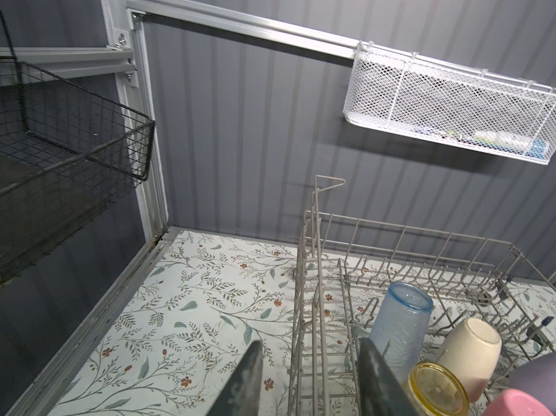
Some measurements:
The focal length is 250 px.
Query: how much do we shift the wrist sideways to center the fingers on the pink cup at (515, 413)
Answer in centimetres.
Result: 24.8 right
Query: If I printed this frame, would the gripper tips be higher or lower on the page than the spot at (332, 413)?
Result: higher
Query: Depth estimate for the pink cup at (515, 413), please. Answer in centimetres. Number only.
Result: 30.0
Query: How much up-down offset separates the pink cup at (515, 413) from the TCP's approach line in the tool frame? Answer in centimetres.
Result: 25.1 down
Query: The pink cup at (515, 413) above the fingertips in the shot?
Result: no
